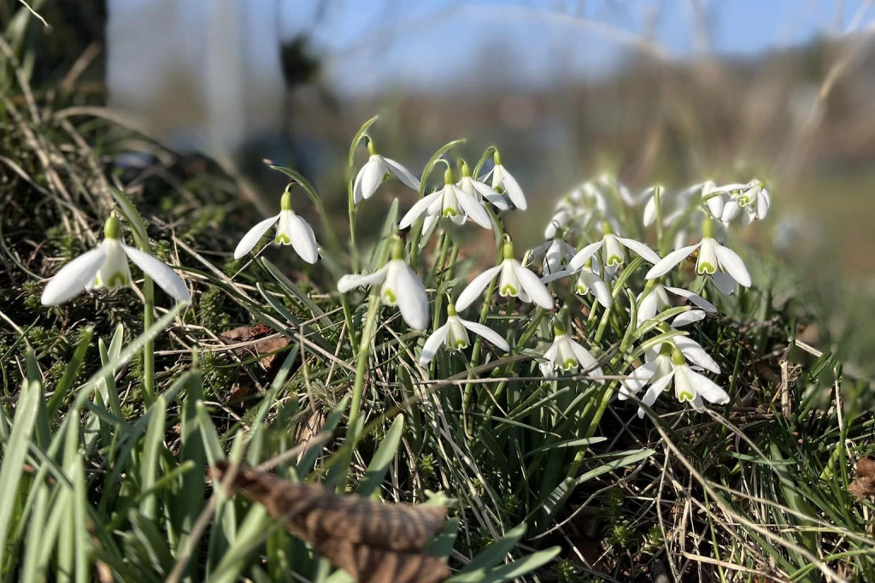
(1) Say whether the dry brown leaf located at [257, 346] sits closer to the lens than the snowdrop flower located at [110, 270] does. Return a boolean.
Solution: false
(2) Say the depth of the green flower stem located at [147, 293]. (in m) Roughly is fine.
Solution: 0.26 meters
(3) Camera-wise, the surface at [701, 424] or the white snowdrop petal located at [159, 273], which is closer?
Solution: the white snowdrop petal located at [159, 273]
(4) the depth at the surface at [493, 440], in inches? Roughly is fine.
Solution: 12 inches
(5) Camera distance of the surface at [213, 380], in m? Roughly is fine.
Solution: 0.34 meters
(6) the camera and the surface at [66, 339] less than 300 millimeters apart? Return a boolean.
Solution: false
